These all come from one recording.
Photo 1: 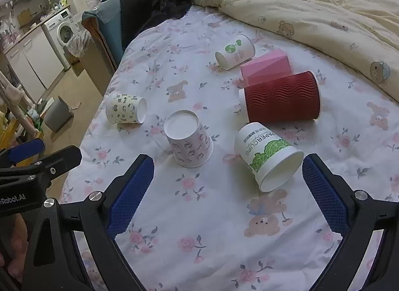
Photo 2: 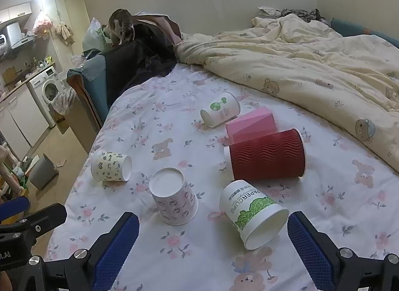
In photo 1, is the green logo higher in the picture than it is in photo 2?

yes

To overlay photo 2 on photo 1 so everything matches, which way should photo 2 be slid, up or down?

up

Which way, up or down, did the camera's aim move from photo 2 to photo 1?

down

